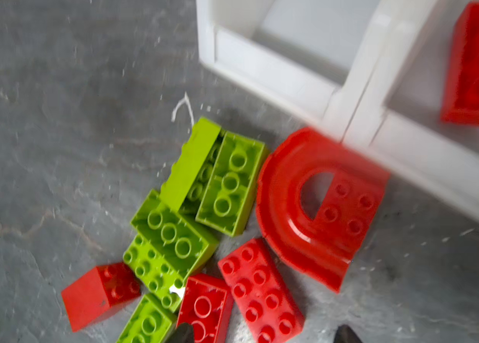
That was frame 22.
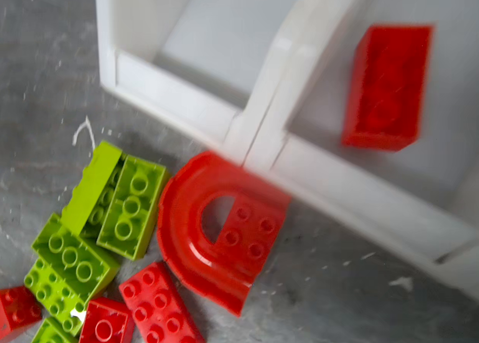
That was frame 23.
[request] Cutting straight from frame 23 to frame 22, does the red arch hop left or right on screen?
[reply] right
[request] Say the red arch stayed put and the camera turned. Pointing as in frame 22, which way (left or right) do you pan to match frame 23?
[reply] right
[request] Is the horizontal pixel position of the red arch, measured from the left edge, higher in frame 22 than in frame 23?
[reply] yes
